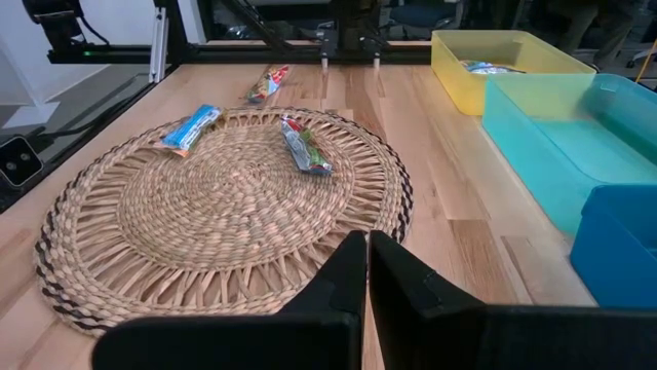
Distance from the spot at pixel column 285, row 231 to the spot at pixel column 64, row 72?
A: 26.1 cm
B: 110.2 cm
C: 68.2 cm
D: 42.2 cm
C: 68.2 cm
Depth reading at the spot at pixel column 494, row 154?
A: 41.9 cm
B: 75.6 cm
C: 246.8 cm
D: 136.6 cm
A: 41.9 cm
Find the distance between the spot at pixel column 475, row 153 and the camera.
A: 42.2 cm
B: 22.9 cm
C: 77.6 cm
A: 42.2 cm
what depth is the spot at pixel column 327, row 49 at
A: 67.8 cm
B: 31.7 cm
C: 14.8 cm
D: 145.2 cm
A: 67.8 cm
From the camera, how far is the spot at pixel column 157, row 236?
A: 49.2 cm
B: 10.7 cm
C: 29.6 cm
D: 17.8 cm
C: 29.6 cm
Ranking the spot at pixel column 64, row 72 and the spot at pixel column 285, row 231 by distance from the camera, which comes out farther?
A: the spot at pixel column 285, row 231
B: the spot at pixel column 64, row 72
B: the spot at pixel column 64, row 72
